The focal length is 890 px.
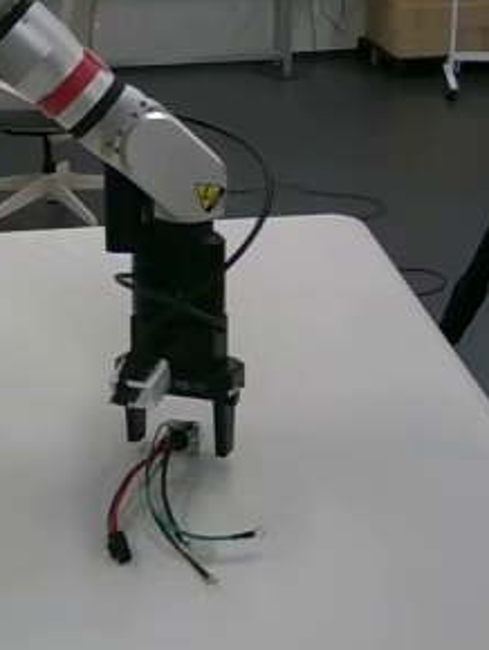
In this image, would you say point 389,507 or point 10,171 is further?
point 10,171

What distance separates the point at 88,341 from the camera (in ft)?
3.400

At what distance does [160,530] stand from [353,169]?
3.114m

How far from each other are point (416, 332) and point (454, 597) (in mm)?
397

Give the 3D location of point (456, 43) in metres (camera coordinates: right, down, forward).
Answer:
(1.217, -1.611, 4.950)

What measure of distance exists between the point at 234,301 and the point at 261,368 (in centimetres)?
15.8

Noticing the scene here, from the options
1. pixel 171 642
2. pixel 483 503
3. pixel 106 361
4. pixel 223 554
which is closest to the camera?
pixel 171 642

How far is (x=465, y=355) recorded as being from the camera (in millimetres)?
2502

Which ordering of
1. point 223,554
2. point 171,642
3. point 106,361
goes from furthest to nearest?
point 106,361, point 223,554, point 171,642

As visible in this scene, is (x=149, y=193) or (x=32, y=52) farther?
(x=149, y=193)

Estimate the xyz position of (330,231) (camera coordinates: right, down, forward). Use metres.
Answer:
(0.127, -0.140, 1.313)

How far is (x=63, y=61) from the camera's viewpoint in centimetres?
69.3

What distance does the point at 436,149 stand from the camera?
3.953 metres

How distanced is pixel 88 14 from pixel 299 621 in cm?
256.8

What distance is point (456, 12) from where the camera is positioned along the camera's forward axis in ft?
15.954

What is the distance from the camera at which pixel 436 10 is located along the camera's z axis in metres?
4.890

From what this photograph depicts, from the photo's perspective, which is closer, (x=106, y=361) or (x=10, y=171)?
(x=106, y=361)

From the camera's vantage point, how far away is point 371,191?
349.3 cm

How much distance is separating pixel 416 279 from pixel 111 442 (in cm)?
210.4

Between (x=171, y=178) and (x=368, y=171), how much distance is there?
305.4 cm

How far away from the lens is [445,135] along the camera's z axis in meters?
4.113

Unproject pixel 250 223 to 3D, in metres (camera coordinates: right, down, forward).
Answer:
(0.008, -0.158, 1.344)

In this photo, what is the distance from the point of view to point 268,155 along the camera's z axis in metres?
3.876
